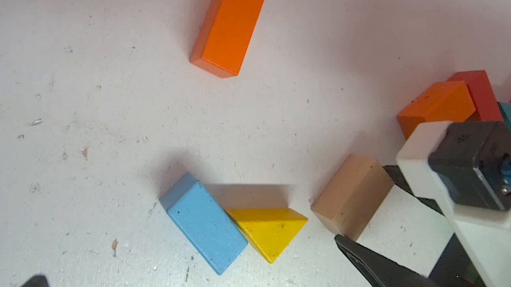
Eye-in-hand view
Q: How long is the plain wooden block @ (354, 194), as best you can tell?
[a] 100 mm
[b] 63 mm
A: [b]
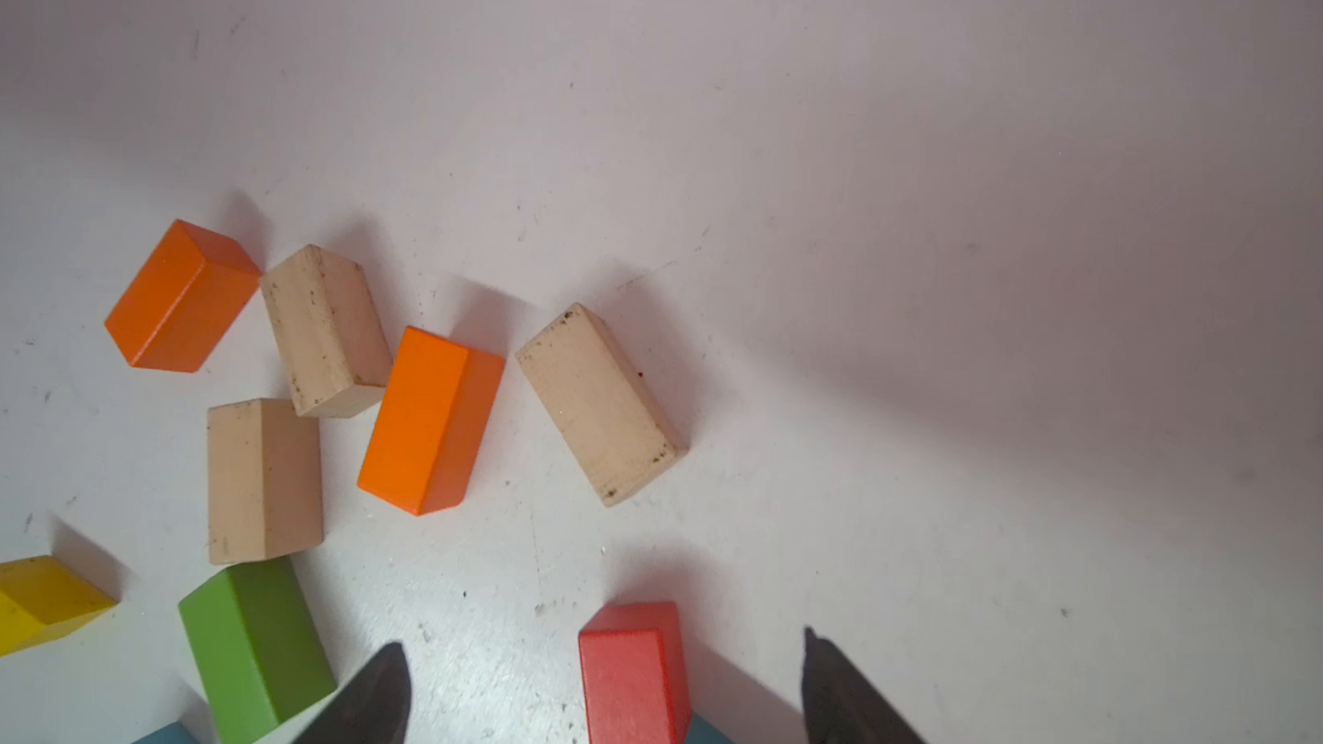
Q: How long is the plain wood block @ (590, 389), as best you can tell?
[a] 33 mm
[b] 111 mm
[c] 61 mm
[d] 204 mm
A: [c]
